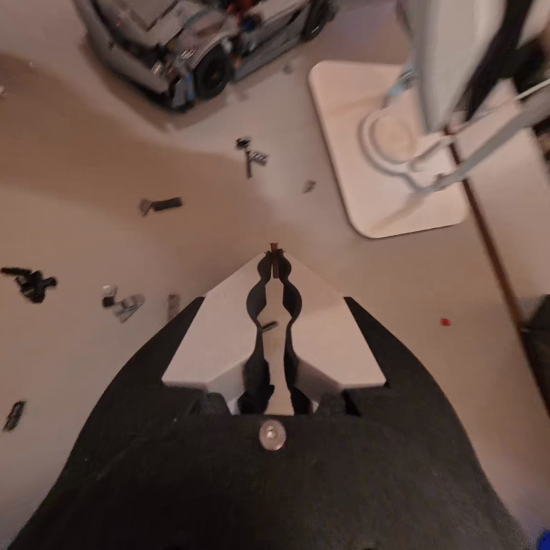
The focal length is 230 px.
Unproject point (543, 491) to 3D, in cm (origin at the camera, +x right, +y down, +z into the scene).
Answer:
(28.0, 22.6, 24.1)

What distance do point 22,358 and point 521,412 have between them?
1.534 feet

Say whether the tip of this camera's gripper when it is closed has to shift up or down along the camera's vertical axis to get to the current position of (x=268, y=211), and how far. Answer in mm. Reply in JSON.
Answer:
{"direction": "up", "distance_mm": 48}

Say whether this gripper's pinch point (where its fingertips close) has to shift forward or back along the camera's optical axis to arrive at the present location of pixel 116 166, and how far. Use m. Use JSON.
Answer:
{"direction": "forward", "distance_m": 0.051}

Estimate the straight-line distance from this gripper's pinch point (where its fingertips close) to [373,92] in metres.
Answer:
0.282

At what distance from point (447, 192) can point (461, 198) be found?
0.071ft

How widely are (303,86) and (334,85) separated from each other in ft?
0.130

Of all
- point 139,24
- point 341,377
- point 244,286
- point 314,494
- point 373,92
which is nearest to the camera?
point 314,494

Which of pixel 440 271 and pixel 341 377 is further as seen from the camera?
pixel 440 271

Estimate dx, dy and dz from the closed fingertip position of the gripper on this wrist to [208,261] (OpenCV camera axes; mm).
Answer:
(-60, 3, 55)

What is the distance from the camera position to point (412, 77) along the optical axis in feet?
0.895

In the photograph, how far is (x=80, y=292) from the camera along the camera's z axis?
179 millimetres

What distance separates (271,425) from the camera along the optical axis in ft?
0.170

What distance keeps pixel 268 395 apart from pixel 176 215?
17.8 centimetres

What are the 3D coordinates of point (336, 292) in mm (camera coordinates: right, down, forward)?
(26, 7, 98)

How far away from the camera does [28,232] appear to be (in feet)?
0.586

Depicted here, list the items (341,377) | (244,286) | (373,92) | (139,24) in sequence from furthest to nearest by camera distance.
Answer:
(373,92) → (139,24) → (244,286) → (341,377)

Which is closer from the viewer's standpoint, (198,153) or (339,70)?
(198,153)

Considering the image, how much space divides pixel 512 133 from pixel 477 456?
0.968 feet

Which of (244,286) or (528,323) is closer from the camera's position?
(244,286)

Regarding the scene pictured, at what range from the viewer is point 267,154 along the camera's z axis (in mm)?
242

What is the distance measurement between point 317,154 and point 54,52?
0.261 m

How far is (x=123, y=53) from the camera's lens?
7.57 inches

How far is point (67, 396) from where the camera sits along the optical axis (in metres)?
0.165

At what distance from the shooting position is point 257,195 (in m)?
0.231

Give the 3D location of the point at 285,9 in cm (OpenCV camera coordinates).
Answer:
(1.0, -25.7, 22.3)

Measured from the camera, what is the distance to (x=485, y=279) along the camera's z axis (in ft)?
0.918
